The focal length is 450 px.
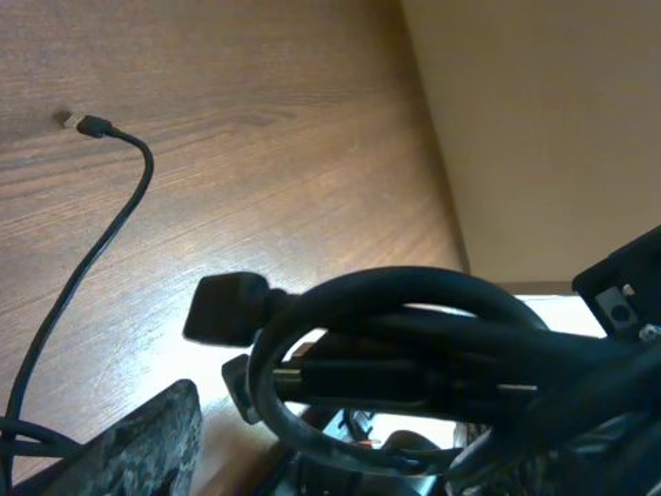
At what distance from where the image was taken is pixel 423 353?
3.28 inches

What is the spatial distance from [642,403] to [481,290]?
0.03 m

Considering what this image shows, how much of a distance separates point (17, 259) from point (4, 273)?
11 mm

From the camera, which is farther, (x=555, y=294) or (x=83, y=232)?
(x=555, y=294)

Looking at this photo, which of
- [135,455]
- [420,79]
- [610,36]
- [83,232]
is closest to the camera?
[135,455]

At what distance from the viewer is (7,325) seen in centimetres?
29.6

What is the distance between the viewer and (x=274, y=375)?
0.315 ft

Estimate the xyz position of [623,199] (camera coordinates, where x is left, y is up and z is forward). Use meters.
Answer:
(-0.463, 0.077, 0.690)

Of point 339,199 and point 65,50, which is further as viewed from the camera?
point 339,199

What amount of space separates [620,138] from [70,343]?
2.459 feet

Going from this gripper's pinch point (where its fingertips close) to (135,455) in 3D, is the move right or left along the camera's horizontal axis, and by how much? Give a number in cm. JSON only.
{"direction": "left", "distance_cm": 3.0}

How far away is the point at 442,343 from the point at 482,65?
76.8cm

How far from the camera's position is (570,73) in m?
0.67

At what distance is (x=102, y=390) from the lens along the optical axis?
33.8 cm

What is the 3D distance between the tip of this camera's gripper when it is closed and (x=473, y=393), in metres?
0.03

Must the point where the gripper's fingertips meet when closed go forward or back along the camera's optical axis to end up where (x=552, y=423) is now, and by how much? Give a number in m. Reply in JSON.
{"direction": "back", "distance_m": 0.029}

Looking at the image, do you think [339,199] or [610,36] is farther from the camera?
[610,36]

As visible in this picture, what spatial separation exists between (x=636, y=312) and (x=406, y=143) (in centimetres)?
60.8

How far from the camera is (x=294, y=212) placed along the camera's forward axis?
1.685ft

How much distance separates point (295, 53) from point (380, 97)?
0.18 meters

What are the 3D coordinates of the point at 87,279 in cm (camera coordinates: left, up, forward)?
(18.1, -2.3, 33.7)

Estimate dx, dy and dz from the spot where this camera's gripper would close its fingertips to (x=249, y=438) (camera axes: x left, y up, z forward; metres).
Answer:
(0.080, -0.153, 0.342)

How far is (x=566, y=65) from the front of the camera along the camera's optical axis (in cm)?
66.8

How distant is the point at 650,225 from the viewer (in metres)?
0.68

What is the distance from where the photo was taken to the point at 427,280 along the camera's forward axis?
8.5 centimetres

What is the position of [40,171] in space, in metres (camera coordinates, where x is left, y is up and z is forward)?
(0.205, 0.054, 0.320)

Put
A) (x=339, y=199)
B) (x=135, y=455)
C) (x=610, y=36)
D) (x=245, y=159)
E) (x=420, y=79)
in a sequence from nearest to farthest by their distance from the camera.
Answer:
(x=135, y=455) < (x=245, y=159) < (x=339, y=199) < (x=610, y=36) < (x=420, y=79)
